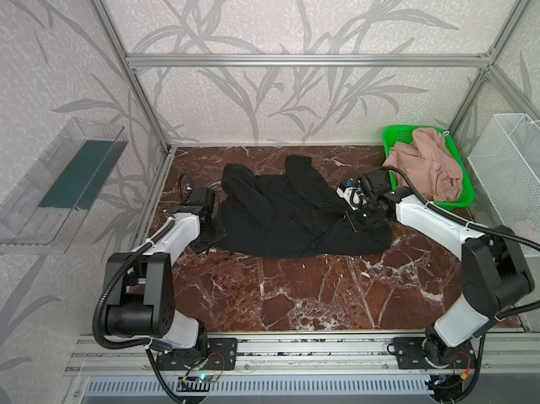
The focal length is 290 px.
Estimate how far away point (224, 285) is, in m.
0.873
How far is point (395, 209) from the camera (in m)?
0.649
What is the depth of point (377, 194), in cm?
72.7
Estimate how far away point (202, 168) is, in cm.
116.8
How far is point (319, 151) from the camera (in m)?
1.221
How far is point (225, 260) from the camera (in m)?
0.923
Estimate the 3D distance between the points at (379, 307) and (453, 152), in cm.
63.5
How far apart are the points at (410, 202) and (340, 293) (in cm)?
38.8
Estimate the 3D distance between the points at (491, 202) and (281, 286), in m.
0.648
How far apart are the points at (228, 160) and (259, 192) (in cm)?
24.0
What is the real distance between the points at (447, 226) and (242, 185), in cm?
70.2
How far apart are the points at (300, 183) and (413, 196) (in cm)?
48.3
